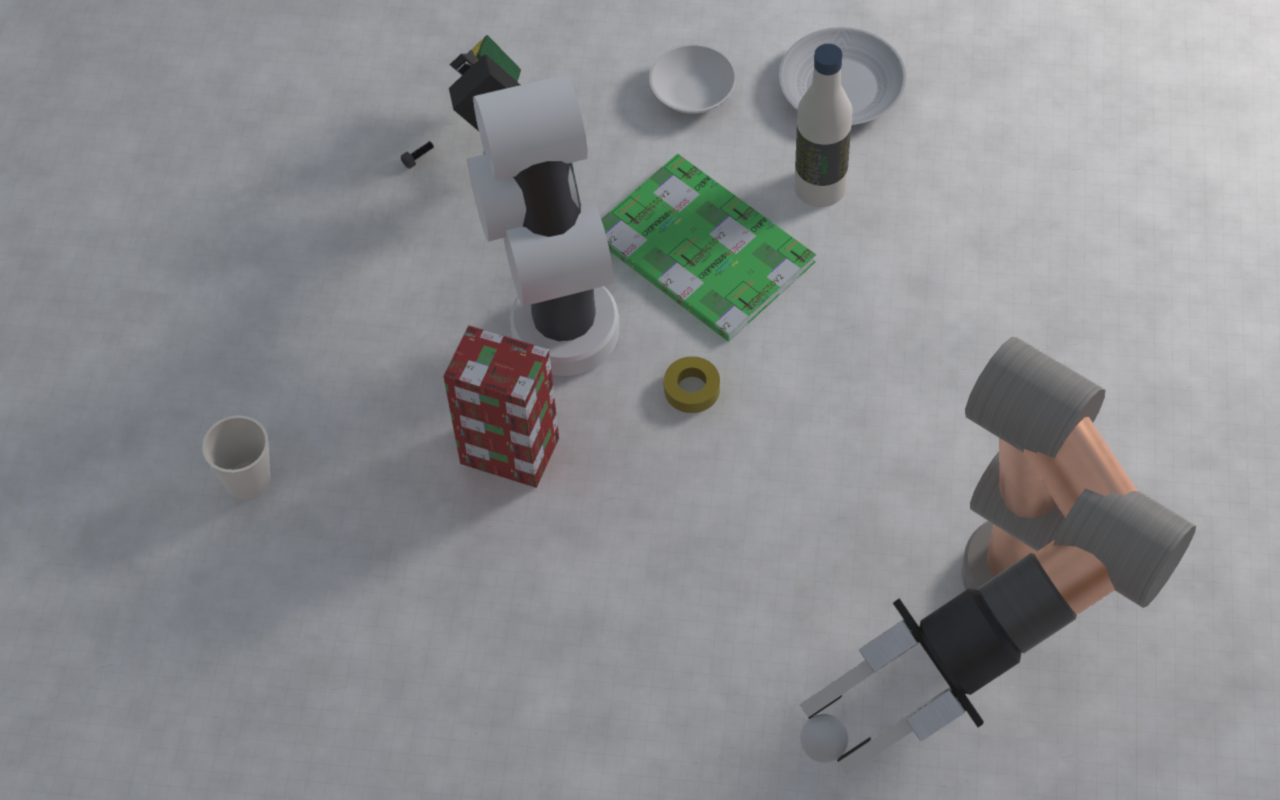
the plate at (861,70) camera distance = 2.71 m
depth order the bowl at (693,78) vs point (513,392) - farther = the bowl at (693,78)
closer: point (814,204) or the ball at (824,738) = the ball at (824,738)
